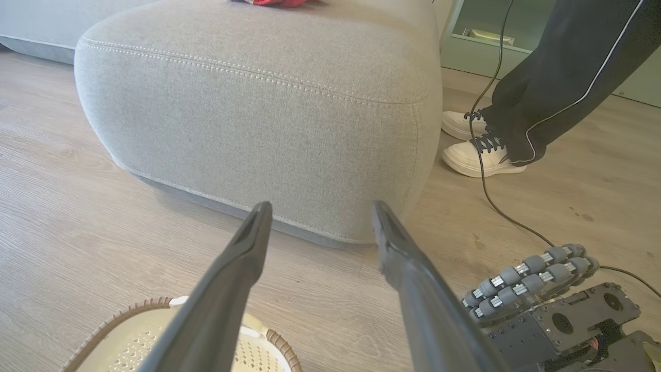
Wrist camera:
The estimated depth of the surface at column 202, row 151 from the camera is 37 centimeters.
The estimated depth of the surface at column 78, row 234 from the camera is 49 centimeters.
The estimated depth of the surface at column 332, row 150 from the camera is 30 centimeters.
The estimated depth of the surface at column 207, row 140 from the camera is 35 centimeters.
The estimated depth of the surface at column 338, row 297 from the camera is 46 centimeters.
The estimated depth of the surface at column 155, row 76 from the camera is 32 centimeters.
